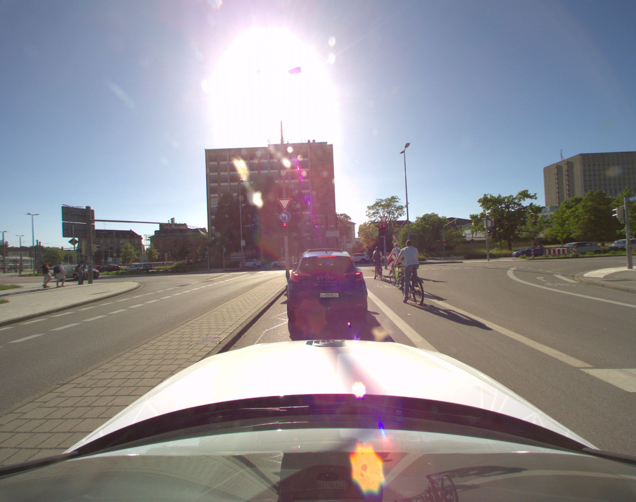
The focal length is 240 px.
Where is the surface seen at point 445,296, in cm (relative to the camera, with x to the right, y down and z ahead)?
(399, 149, 768)

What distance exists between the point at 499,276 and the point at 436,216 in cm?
3629

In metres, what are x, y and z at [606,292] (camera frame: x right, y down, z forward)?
(9.07, 1.36, 7.60)

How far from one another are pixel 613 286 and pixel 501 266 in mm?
7573

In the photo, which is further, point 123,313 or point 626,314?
point 123,313

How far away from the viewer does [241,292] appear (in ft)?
30.7

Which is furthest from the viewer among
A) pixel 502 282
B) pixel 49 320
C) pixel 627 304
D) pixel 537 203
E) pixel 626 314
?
pixel 537 203

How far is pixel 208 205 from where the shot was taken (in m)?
79.2

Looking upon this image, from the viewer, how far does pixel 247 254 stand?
67241 mm

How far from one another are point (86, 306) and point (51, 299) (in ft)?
13.8

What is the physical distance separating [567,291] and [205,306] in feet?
38.7

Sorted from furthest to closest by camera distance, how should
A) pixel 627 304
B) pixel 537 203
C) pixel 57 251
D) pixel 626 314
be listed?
pixel 57 251 → pixel 537 203 → pixel 627 304 → pixel 626 314

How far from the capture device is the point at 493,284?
32.5ft

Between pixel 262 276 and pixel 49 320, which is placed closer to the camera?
pixel 49 320

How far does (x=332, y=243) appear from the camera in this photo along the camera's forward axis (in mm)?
68021

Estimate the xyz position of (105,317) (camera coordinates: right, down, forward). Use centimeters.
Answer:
(-579, 180, 634)

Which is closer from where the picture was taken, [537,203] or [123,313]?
[123,313]

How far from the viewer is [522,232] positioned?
122ft

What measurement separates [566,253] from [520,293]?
2643 cm

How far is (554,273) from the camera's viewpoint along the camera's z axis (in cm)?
1198

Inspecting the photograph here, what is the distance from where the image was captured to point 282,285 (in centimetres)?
1002

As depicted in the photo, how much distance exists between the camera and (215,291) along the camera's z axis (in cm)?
1028

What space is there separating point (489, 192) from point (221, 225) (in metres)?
54.9
